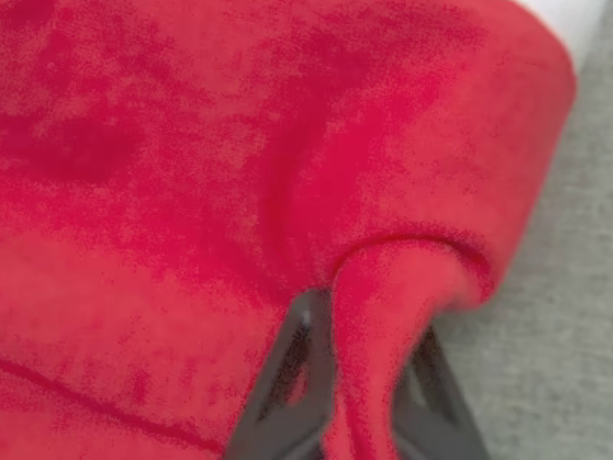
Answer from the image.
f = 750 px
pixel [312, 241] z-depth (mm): 101
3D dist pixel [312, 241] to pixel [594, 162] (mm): 51
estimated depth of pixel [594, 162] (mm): 118
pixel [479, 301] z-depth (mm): 96
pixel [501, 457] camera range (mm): 91
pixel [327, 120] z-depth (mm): 105
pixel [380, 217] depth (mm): 92
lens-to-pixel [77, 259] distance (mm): 112
